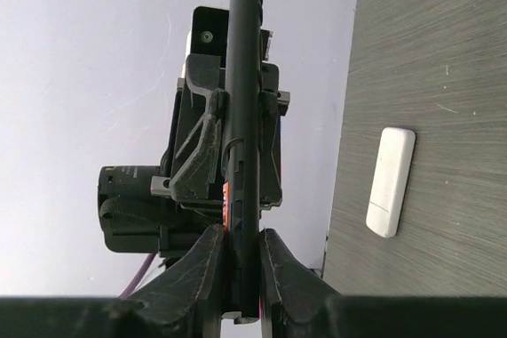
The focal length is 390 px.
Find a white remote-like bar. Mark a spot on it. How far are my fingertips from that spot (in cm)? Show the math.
Where the fingertips would meet: at (241, 237), depth: about 14.9 cm
White remote-like bar: at (391, 181), depth: about 47.0 cm
Forward = object depth - fingertip depth = 47.0 - 14.9 = 32.1 cm
Right of the fingertips: about 17.6 cm
Down from the fingertips: about -3.1 cm
Distance = sqrt(forward^2 + right^2 + down^2) = sqrt(32.1^2 + 17.6^2 + (-3.1)^2) = 36.7 cm
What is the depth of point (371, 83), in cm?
56.0
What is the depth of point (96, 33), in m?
0.633
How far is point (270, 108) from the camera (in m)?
0.161
